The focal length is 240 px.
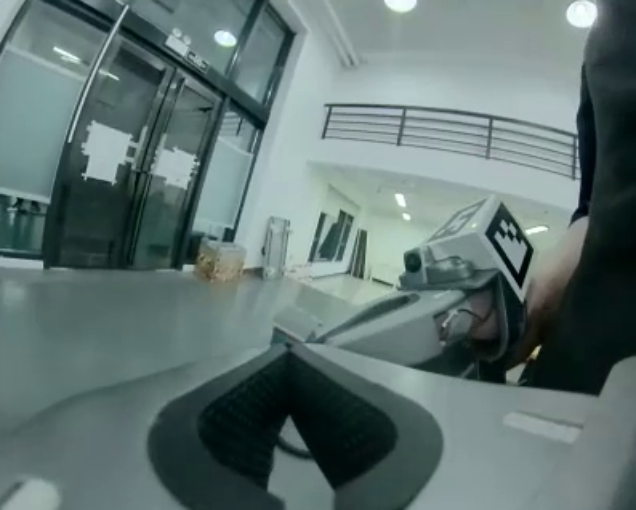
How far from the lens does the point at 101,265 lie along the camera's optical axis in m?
1.97

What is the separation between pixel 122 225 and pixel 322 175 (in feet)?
11.47

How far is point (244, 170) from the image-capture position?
10.861ft

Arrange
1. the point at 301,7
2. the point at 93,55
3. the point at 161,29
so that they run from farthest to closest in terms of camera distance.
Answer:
the point at 301,7, the point at 161,29, the point at 93,55

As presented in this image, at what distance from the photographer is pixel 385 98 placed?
3.50m

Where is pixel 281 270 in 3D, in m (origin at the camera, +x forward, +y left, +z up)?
(4.005, 0.609, -0.260)

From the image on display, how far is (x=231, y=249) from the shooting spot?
295.8 centimetres

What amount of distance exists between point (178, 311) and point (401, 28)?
17.333 feet

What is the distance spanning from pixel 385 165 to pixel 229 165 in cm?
231.2

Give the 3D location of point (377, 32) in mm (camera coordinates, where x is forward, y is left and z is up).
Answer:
(3299, -1191, 3928)

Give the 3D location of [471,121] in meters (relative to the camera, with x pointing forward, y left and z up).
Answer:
(2.978, -2.317, 1.889)

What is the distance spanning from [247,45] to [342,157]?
225.9 centimetres

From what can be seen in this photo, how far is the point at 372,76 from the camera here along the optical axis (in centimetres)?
359.6

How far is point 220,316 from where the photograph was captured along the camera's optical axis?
217.5 centimetres

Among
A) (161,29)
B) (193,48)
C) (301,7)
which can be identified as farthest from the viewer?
(301,7)

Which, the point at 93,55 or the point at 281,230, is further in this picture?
the point at 281,230

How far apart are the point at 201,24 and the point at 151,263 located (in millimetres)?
2961

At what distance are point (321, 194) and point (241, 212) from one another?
180.7cm

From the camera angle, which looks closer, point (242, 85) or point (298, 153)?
point (242, 85)

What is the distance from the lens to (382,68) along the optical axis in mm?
3517

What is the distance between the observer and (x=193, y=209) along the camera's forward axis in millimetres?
2715

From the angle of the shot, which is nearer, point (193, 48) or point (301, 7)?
point (193, 48)

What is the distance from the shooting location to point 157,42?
1.58 metres
